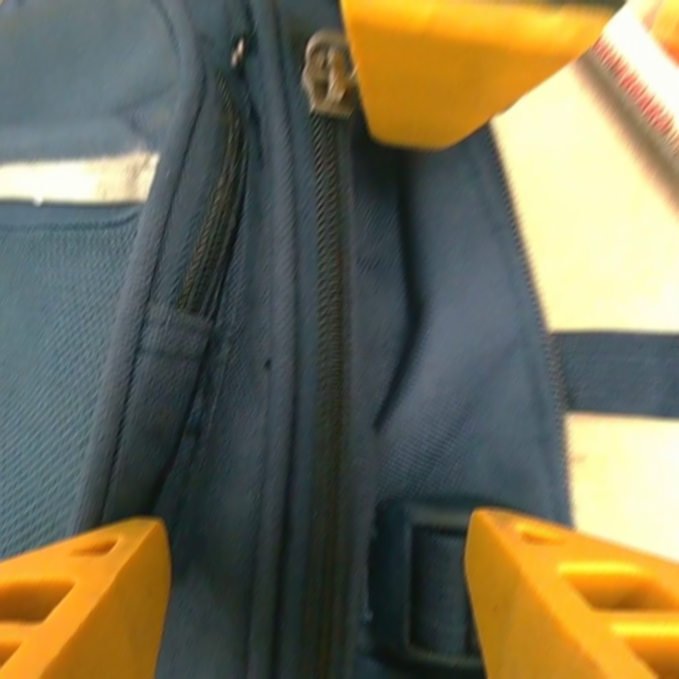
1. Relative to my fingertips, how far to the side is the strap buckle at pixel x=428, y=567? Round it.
0.02 m to the right.
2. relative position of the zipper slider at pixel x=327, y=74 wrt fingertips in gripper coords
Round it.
0.00 m to the right, 0.07 m up, 0.04 m forward.
